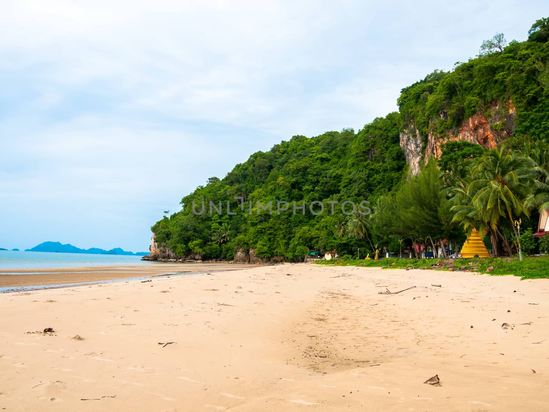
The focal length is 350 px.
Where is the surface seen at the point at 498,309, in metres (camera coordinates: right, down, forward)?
(4.65, 2.15, 7.16)

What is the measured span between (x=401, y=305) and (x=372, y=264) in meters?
27.5

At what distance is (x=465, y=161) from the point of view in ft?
122

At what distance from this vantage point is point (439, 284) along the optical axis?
1353 cm

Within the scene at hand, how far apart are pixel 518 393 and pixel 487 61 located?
60.1 m

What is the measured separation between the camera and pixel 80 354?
4.22 m

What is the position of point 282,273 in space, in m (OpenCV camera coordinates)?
(0.69, 5.63, 29.24)

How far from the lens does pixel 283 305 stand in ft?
31.0

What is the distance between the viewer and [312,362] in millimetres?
4391

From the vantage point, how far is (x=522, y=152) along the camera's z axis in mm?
32959

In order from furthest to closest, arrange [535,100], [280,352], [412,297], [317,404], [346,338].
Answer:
1. [535,100]
2. [412,297]
3. [346,338]
4. [280,352]
5. [317,404]

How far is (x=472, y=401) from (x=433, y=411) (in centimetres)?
46

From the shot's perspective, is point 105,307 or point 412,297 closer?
point 105,307

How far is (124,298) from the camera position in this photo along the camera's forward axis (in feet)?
28.8

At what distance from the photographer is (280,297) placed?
11.3 metres

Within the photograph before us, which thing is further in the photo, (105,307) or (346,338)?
(105,307)

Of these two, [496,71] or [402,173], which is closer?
[496,71]

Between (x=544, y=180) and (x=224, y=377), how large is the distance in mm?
24845

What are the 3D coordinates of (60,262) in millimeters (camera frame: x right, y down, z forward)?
(-37065, 9760, 61086)

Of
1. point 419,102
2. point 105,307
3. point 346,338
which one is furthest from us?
point 419,102

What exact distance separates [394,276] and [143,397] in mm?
18657

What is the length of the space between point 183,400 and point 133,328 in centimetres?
298

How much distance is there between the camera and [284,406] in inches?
113
